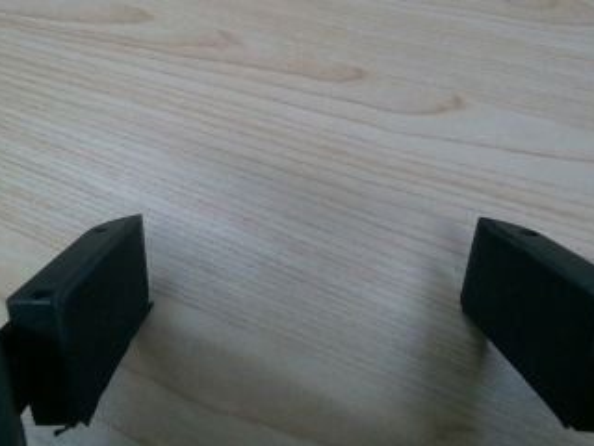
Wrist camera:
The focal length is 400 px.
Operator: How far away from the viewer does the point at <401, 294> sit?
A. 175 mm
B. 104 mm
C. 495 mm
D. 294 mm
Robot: B. 104 mm
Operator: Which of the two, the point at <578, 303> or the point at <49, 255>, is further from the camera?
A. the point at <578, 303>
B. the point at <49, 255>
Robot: B. the point at <49, 255>
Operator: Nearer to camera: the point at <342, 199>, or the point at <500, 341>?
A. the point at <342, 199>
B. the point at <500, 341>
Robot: B. the point at <500, 341>
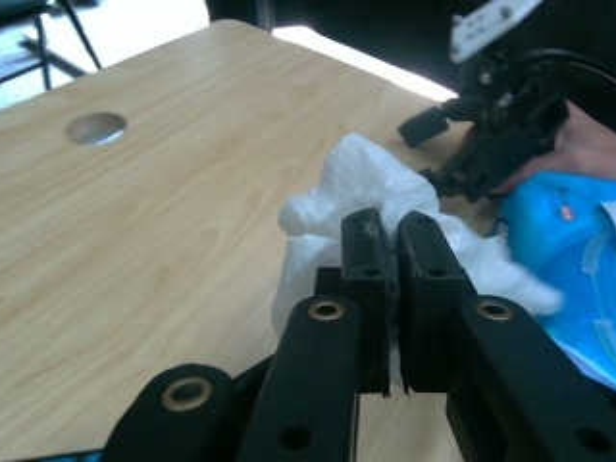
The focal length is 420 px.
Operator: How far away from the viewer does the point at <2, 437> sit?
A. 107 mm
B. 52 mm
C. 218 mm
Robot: C. 218 mm
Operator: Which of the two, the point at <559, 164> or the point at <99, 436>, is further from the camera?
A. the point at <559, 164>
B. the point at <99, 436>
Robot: A. the point at <559, 164>
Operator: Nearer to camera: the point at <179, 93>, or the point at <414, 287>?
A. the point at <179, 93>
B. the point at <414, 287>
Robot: B. the point at <414, 287>
